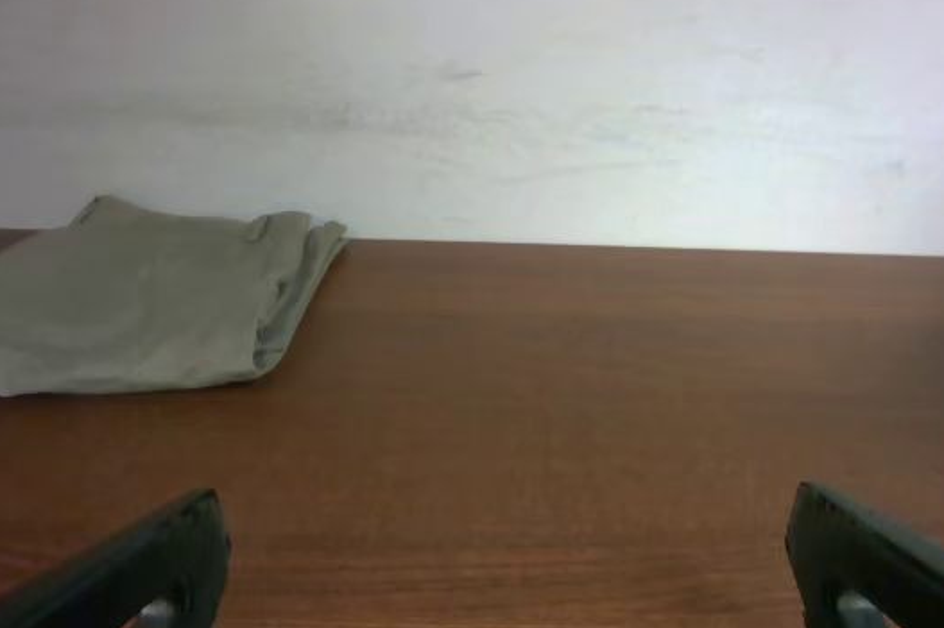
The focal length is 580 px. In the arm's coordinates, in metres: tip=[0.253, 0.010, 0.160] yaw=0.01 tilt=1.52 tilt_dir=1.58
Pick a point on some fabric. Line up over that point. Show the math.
Fabric: at (142, 299)
Going straight down, the gripper lands: below the picture
Offset right in the picture: about -0.278 m
Offset up in the picture: about 0.323 m
Picture right, in the arm's axes = (cos(yaw), sin(yaw)) = (cos(0.01), sin(0.01)) = (1.000, 0.010)
Picture up, in the arm's axes = (-sin(yaw), cos(yaw)) = (-0.010, 1.000)
Move = offset right * picture right + offset up * picture up = -0.278 * (1.000, 0.010) + 0.323 * (-0.010, 1.000) = (-0.281, 0.320) m
Goal = tip + move = (0.253, 0.010) + (-0.281, 0.320) = (-0.028, 0.330) m
Length of the move = sqrt((-0.281)^2 + 0.320^2) = 0.426 m
Already lined up (within 0.02 m)? 0.426 >= 0.02, so no
